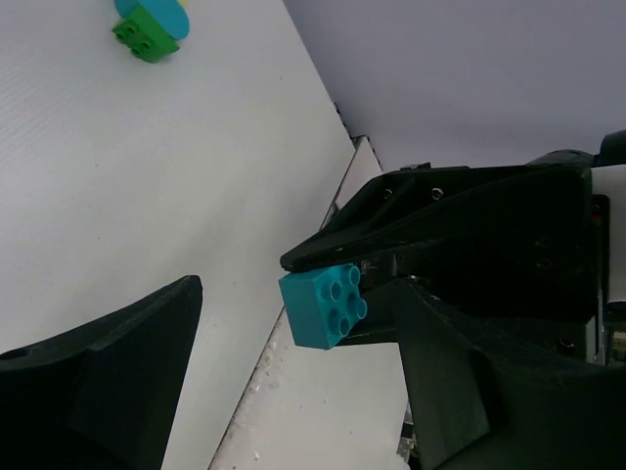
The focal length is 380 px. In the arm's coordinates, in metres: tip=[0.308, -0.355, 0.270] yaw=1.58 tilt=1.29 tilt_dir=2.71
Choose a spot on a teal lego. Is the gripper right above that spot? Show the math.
Teal lego: pixel (325, 305)
Where the gripper would land: (35, 293)
Offset right in the image ≈ 0.015 m
Offset up in the image ≈ -0.008 m
Image right, in the arm's axes = (cos(yaw), sin(yaw)) = (cos(1.58), sin(1.58)) = (-0.009, 1.000)
Image up, in the arm's axes = (-sin(yaw), cos(yaw)) = (-1.000, -0.009)
Move = offset right × image right + offset up × image up = 0.015 × (-0.009, 1.000) + (-0.008) × (-1.000, -0.009) = (0.008, 0.015) m
New position = tip + move = (0.308, -0.355) + (0.008, 0.015) = (0.316, -0.340) m
Distance to move = √(0.008² + 0.015²) = 0.017 m
Lined up (within 0.02 m)? 0.017 < 0.02, so yes
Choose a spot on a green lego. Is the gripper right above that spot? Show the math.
Green lego: pixel (138, 29)
Where the gripper would land: (35, 293)
Offset right in the image ≈ 0.038 m
Offset up in the image ≈ 0.229 m
Image right, in the arm's axes = (cos(yaw), sin(yaw)) = (cos(1.58), sin(1.58)) = (-0.009, 1.000)
Image up, in the arm's axes = (-sin(yaw), cos(yaw)) = (-1.000, -0.009)
Move = offset right × image right + offset up × image up = 0.038 × (-0.009, 1.000) + 0.229 × (-1.000, -0.009) = (-0.229, 0.036) m
New position = tip + move = (0.308, -0.355) + (-0.229, 0.036) = (0.079, -0.319) m
Distance to move = √((-0.229)² + 0.036²) = 0.232 m
Lined up (within 0.02 m)? 0.232 ≥ 0.02, so no
